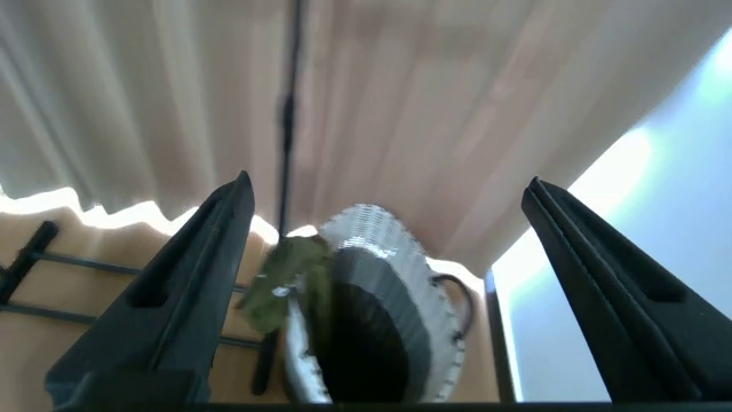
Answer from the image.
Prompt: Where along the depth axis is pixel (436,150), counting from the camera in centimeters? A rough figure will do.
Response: 97cm

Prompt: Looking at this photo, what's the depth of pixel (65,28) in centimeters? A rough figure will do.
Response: 70cm

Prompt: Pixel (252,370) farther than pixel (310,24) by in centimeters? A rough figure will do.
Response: 24cm

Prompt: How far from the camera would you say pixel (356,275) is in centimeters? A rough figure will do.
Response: 99cm

